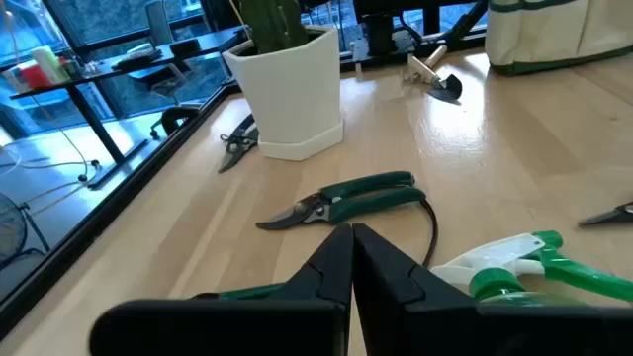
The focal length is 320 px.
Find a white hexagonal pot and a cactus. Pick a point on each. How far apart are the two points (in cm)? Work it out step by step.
White hexagonal pot: at (289, 79), depth ≈ 35.5 cm
Cactus: at (271, 16), depth ≈ 35.5 cm
Offset across the image ≈ 7.4 cm
Depth offset = 35.5 - 35.5 = 0.0 cm
Distance = √(offset across the image² + depth offset²) = √(7.4² + 0.0²) = 7.4 cm
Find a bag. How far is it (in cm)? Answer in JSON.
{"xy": [548, 34], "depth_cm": 42.6}
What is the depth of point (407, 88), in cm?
52.5
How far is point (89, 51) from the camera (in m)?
3.35
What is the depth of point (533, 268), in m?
0.20
